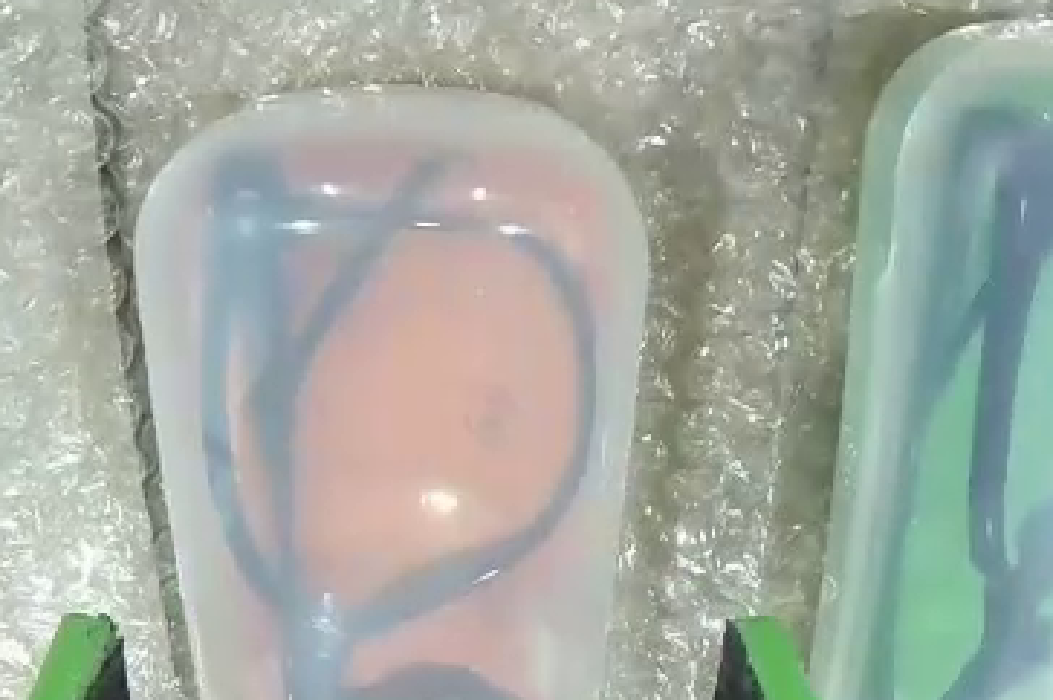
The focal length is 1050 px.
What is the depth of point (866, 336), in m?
0.12
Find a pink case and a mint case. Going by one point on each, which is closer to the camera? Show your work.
Pink case: pixel (391, 545), depth ≈ 15.5 cm
Mint case: pixel (1037, 458), depth ≈ 12.3 cm
Compare the depths: 12.3 < 15.5
Answer: mint case
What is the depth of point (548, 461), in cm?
15.0
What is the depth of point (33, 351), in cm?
14.7
